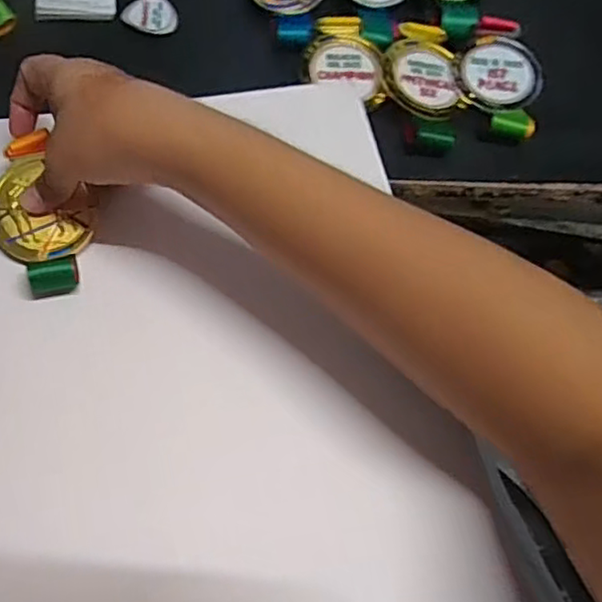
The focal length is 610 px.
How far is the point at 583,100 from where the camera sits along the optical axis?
564 millimetres

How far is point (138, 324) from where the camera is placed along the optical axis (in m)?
0.341

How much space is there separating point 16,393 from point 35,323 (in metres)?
0.043

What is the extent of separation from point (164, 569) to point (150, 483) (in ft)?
0.141

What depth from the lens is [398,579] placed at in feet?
0.970

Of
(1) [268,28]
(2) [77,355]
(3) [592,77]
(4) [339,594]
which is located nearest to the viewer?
(4) [339,594]

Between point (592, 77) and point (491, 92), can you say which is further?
point (592, 77)

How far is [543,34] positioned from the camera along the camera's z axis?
22.93 inches

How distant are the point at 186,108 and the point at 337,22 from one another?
0.715ft

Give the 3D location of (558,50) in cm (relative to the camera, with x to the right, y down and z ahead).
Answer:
(20.6, -20.7, 57.5)

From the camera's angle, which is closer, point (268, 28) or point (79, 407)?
point (79, 407)

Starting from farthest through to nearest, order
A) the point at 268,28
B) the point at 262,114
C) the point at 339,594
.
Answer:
the point at 268,28, the point at 262,114, the point at 339,594

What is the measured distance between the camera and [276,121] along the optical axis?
1.429 feet

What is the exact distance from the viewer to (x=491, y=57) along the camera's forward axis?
474 millimetres

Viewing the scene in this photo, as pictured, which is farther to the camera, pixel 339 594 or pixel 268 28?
pixel 268 28

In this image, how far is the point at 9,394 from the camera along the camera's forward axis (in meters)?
0.308

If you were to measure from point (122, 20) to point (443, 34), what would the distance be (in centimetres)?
23.8

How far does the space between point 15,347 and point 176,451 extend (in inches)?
4.29

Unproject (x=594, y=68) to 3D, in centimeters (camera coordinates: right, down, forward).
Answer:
(22.6, -18.4, 55.6)

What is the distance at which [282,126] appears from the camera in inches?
17.10

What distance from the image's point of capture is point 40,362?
1.050ft

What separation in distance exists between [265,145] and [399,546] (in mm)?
201

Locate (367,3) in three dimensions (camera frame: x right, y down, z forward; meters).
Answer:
(0.045, -0.226, 0.499)
